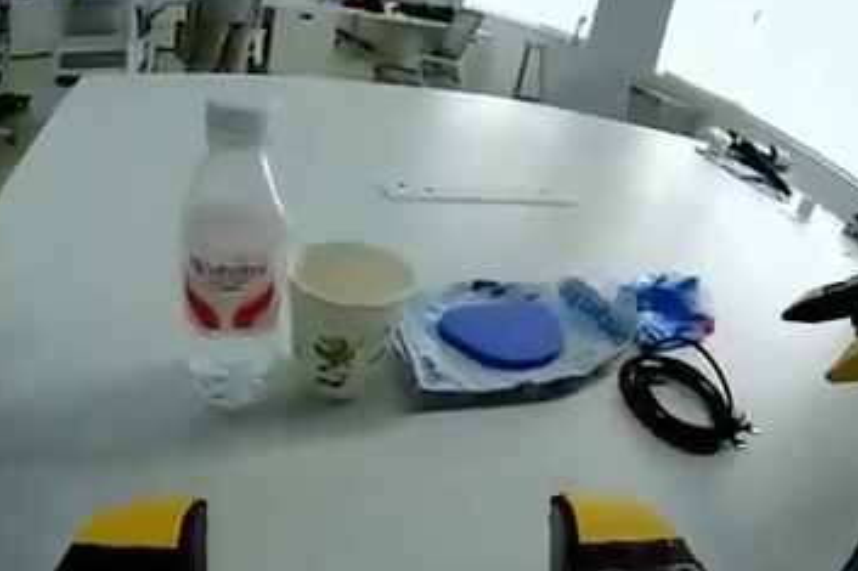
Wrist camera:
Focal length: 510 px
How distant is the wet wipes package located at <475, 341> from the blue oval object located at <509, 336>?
3.2 cm.
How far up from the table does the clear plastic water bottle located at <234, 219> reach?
17.0 cm.
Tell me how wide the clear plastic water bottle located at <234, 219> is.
5.0 cm.
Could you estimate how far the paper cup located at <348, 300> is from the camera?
31.8 cm.
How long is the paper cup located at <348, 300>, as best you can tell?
9.4 cm.
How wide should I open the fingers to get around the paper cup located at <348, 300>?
5.7 cm.
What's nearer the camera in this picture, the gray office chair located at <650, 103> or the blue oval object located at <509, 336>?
The blue oval object.
